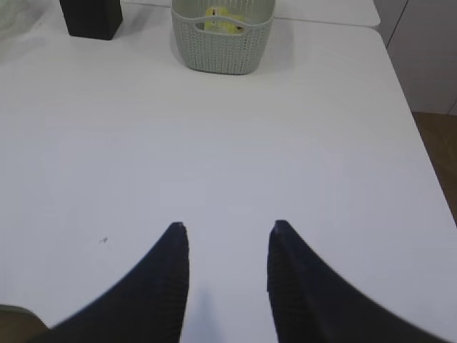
**If the end effector travels 80cm straight along where it's pointed, does it stop short of the basket at pixel column 210, row 51? Write 1 for yes and 0 for no.**
0

**distance left right from fingers to the basket at pixel column 210, row 51, in centimeters?**
Left 1.6cm.

